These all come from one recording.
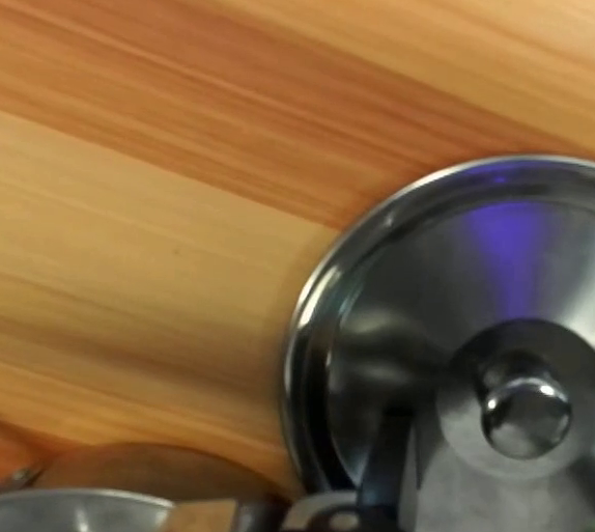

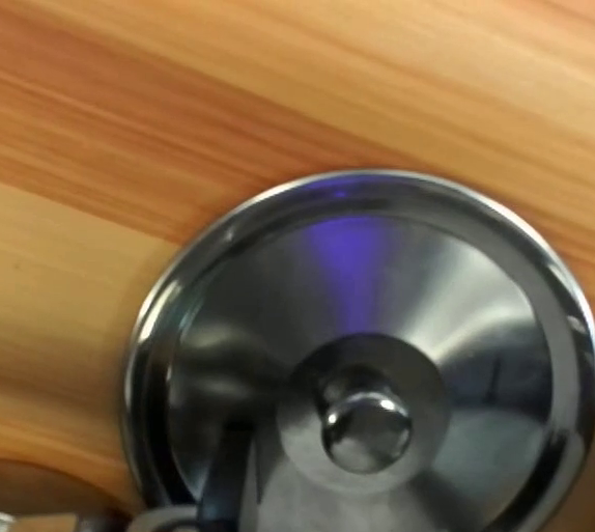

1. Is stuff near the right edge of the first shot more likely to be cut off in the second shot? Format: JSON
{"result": "no"}
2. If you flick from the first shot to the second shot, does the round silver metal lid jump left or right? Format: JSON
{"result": "left"}
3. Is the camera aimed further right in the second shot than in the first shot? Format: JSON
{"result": "yes"}
